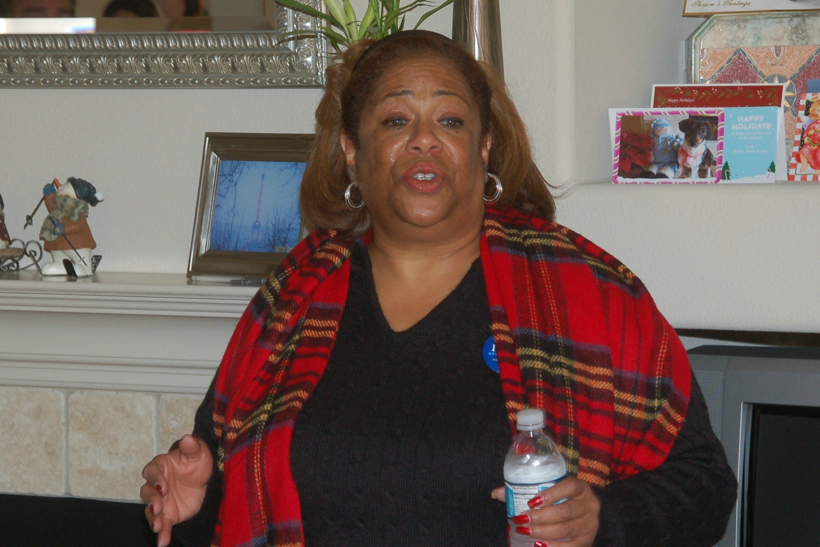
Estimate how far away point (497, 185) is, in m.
3.55
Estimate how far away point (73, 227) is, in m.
4.39
